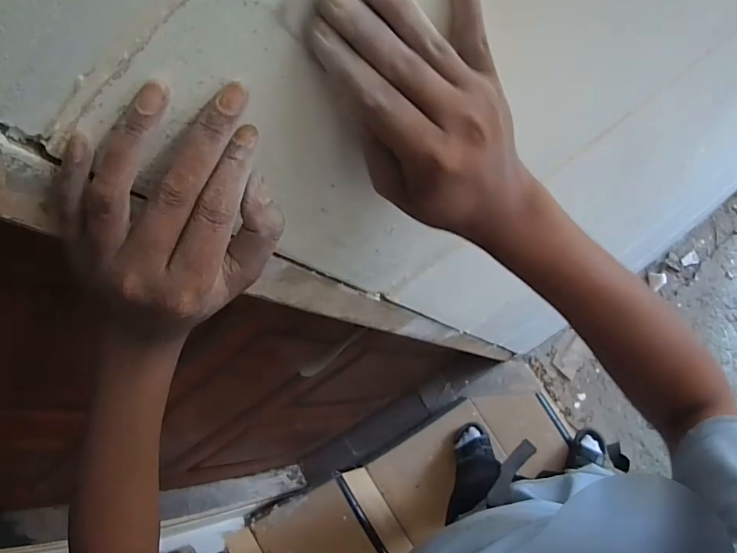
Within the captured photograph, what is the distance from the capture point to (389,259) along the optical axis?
383 mm

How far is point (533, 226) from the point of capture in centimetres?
25.2

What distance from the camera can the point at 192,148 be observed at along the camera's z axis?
166 mm

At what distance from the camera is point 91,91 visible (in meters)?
0.139

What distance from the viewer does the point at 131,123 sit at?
0.487 ft

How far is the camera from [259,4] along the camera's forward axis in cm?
14.6

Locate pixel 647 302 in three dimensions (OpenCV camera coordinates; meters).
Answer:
(0.174, 0.017, 0.263)

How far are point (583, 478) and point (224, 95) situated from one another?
57.7 centimetres

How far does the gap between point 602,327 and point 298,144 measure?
0.208 m

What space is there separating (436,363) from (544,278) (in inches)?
45.68

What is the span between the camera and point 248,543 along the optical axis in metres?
1.314

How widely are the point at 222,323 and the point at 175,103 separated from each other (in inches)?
16.32

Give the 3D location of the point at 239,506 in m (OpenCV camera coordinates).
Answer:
(-0.398, 0.704, 1.318)

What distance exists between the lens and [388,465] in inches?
56.15

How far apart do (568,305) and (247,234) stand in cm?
19.1

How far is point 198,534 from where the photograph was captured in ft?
3.922

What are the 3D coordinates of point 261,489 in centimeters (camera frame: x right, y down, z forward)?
(-33.8, 67.2, 138.3)
